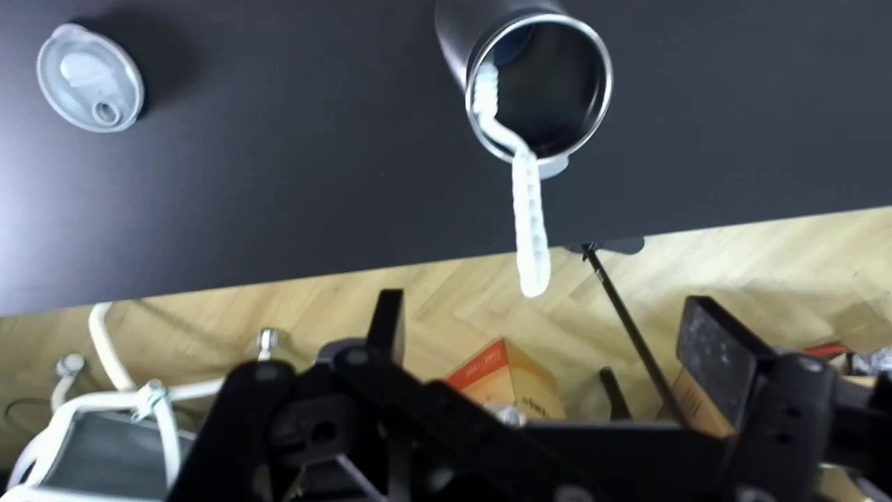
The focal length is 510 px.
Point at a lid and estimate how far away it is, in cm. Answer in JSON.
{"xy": [91, 80], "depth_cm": 47.5}
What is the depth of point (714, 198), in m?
0.620
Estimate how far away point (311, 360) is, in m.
1.745
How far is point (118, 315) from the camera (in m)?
1.564
